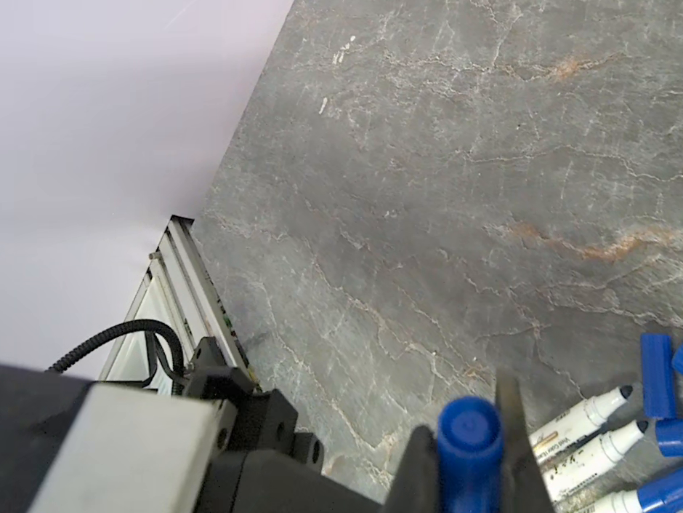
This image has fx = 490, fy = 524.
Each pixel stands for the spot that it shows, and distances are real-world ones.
The direct distance between pixel <508, 93> and pixel <341, 339> works out to 22.0 cm.
The vector from pixel <617, 209> to pixel <245, 277> has a length of 39.5 cm.
The depth of pixel <245, 277> exceeds that of pixel <508, 93> by 24.1 cm.
Between pixel <41, 265> and pixel <128, 40>, the one that lies farther from the camera is pixel <41, 265>.
Pixel <617, 209> sits 23.7 cm from the camera.
From where the picture was taken, pixel <275, 172> is about 54.5 cm away.
From the viewpoint of this photo, pixel <341, 339> is 41.0 cm away.
